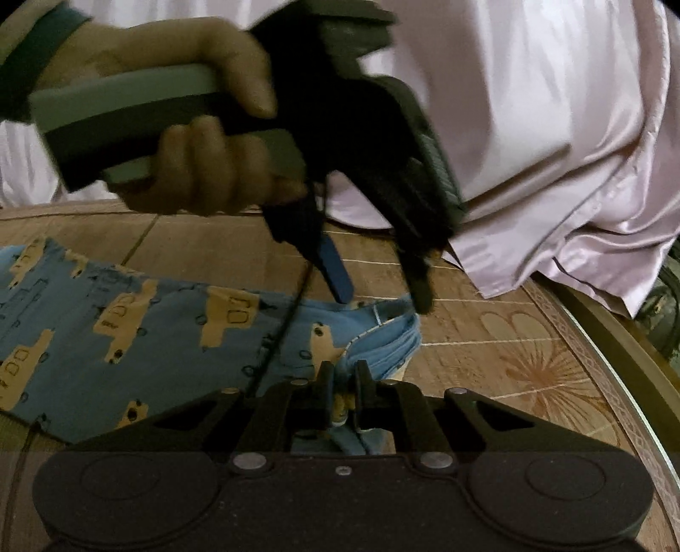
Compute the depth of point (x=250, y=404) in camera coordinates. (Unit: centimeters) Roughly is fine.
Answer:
Approx. 8 cm.
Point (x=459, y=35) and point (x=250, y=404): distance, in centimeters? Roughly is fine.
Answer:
Approx. 33 cm.
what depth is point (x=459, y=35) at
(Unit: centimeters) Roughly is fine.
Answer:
Approx. 21 cm.
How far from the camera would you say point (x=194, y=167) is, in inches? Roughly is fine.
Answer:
Approx. 4 in.
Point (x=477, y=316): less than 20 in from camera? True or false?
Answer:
True.
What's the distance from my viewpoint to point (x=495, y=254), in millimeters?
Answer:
Approx. 362 mm.
